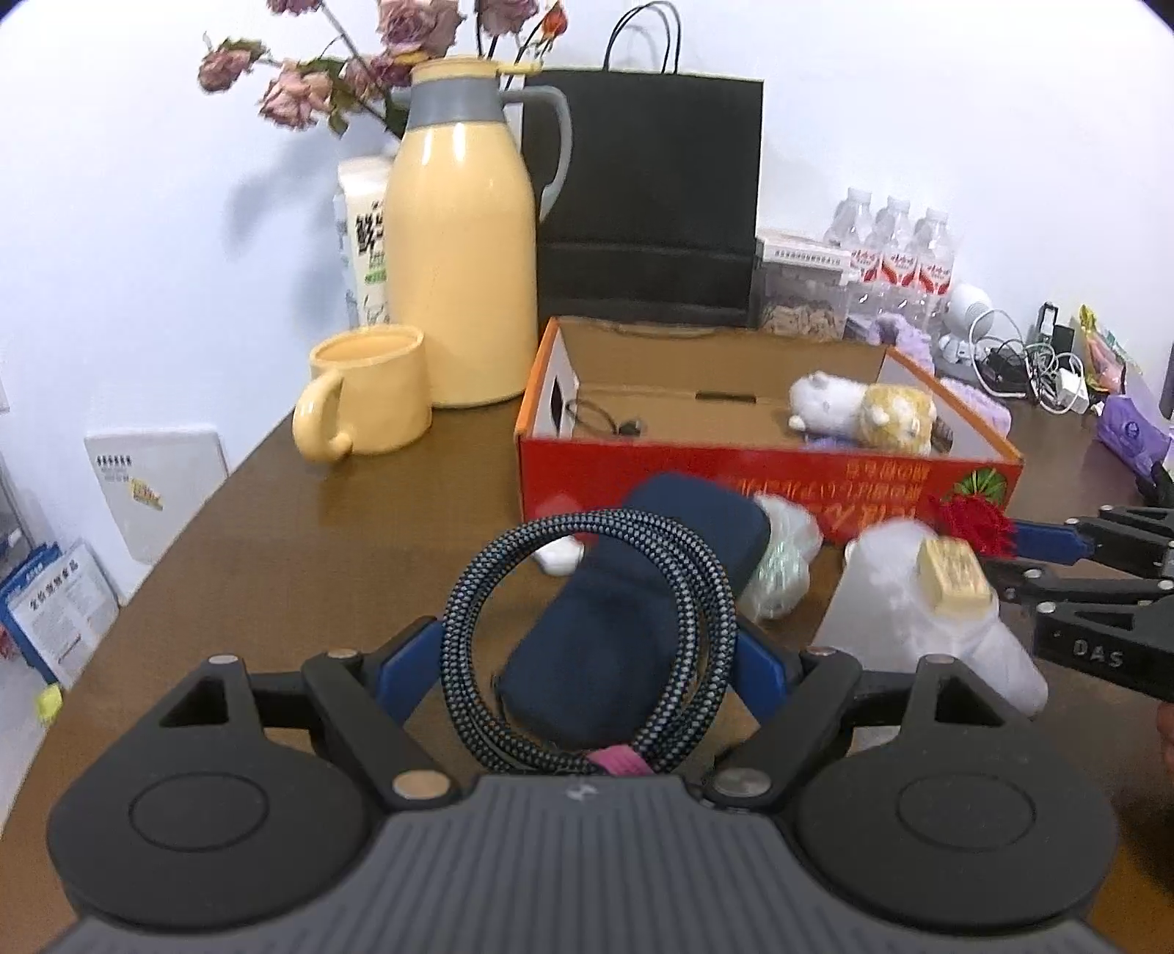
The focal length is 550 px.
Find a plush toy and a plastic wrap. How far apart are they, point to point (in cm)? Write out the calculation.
Plush toy: at (878, 415), depth ~ 34.6 cm
Plastic wrap: at (780, 581), depth ~ 24.5 cm
Difference across the image ~ 15.0 cm
Depth difference = 34.6 - 24.5 = 10.1 cm
Distance = sqrt(difference across the image**2 + depth difference**2) = sqrt(15.0**2 + 10.1**2) = 18.1 cm
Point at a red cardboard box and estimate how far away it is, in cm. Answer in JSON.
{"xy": [711, 402], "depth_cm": 49.3}
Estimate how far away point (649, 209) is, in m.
0.521
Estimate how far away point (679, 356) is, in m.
0.481
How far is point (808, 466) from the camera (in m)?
0.280
